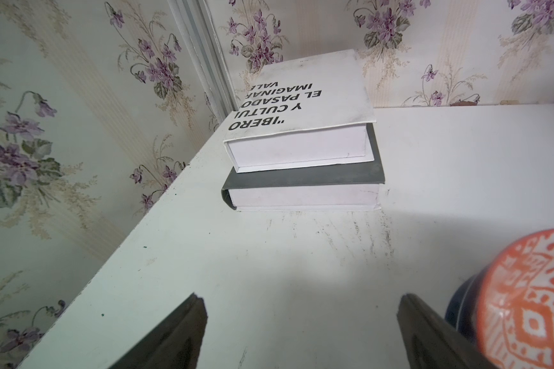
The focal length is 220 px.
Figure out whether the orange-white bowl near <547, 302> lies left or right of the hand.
right

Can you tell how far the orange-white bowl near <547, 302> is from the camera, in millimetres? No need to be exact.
roughly 112 mm

